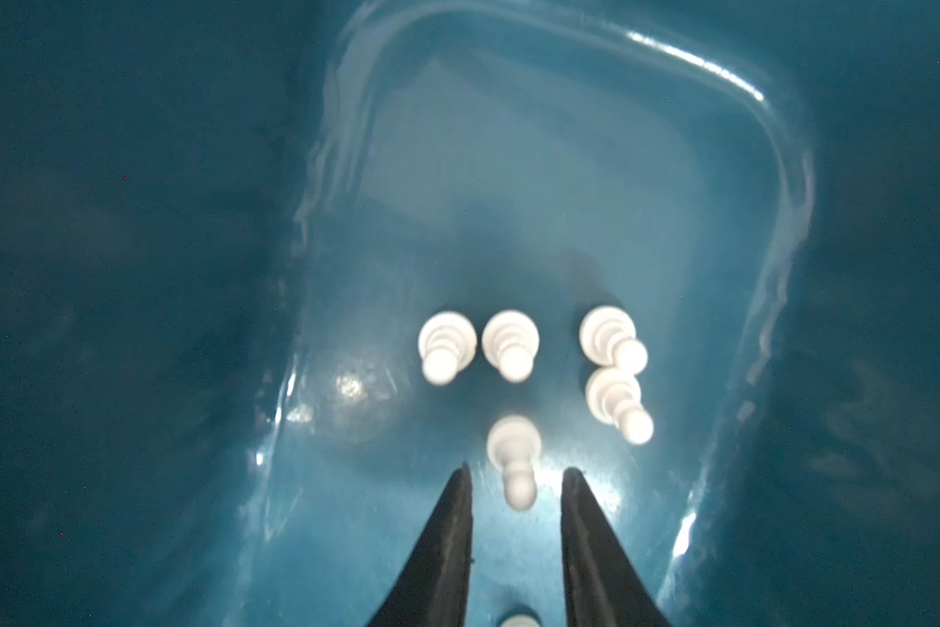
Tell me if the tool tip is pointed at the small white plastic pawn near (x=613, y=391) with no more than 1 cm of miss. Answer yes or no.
no
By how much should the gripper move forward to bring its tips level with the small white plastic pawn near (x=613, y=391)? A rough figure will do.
2 cm
